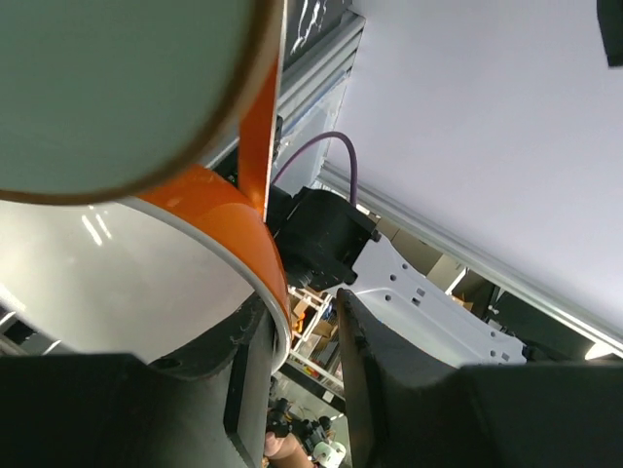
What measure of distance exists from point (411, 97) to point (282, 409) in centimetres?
64.9

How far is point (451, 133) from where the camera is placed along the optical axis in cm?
56.9

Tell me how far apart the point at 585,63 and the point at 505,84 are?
0.084 m

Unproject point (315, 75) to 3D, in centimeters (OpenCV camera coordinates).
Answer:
(0.4, -19.7, 46.1)

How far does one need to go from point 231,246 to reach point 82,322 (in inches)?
3.78

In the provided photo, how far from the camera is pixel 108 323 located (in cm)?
16.6

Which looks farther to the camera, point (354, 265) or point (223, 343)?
point (354, 265)

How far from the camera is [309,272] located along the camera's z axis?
33.2 centimetres

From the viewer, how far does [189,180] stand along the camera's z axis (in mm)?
109

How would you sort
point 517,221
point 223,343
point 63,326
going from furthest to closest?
point 517,221
point 63,326
point 223,343

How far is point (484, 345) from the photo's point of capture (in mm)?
349

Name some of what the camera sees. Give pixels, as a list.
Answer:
- purple cable (353,166)

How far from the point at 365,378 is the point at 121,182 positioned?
5.7 cm

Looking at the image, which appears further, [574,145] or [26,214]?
[574,145]

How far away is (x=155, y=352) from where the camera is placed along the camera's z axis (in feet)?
0.564

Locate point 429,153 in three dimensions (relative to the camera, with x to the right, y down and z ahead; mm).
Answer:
(190, -136, 615)

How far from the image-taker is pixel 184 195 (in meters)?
0.104

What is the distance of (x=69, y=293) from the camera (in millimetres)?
156
